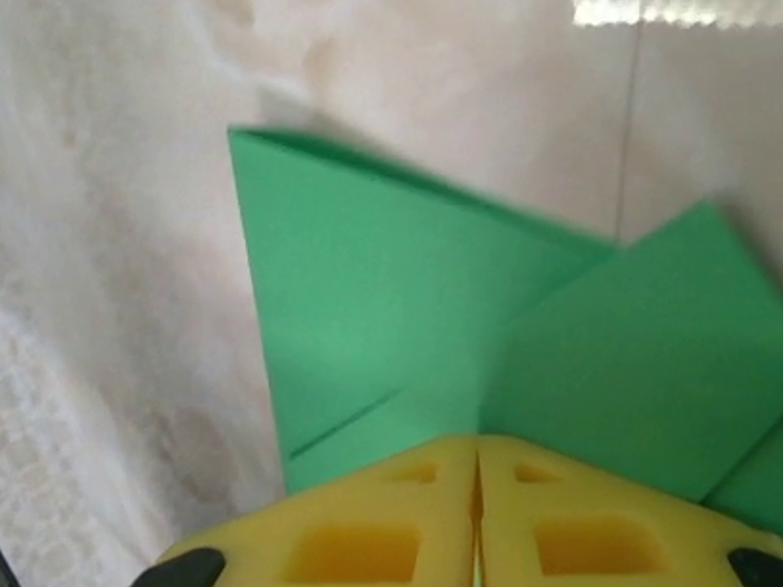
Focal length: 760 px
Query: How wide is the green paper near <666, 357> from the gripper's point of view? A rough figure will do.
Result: Around 23 mm, I'd say.
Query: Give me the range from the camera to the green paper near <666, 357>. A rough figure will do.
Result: Maybe 70 mm.
